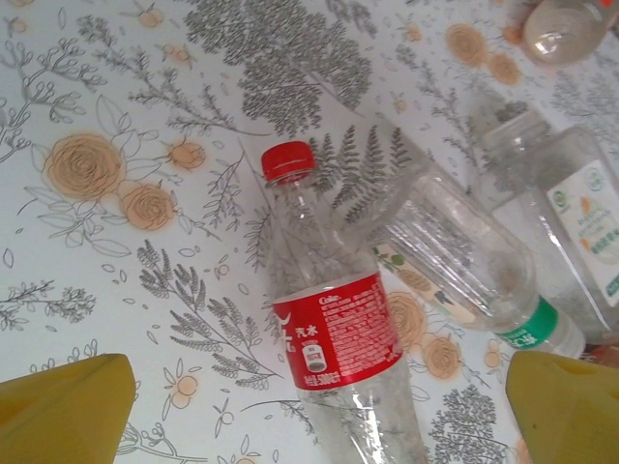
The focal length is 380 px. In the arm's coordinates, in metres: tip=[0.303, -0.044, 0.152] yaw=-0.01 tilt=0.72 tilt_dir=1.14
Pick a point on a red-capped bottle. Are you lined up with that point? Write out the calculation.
Red-capped bottle: pixel (349, 367)
Spot straight below the gripper: (239, 335)
Gap right in the picture ≈ 0.043 m
Gap up in the picture ≈ -0.013 m
Picture right, in the arm's axes = (cos(yaw), sin(yaw)) = (cos(-0.01), sin(-0.01)) = (1.000, -0.010)
Picture up, in the arm's axes = (-sin(yaw), cos(yaw)) = (0.010, 1.000)
Move = gap right × picture right + gap up × picture up = 0.043 × (1.000, -0.010) + (-0.013) × (0.010, 1.000) = (0.043, -0.013) m
Goal = tip + move = (0.303, -0.044) + (0.043, -0.013) = (0.346, -0.057) m
Distance to move = √(0.043² + (-0.013)²) = 0.045 m
Lined up (within 0.02 m)? 0.045 ≥ 0.02, so no
